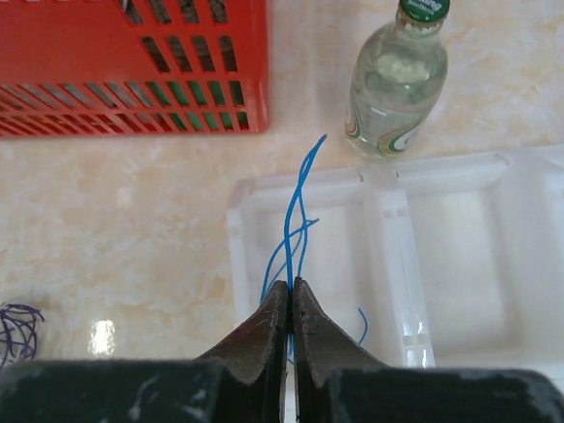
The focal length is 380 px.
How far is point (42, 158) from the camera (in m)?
0.375
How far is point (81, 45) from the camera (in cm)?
22.2
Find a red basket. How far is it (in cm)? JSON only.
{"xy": [82, 67], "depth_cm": 24.6}
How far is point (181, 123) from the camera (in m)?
0.349
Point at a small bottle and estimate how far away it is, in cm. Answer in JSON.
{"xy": [402, 65], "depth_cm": 24.2}
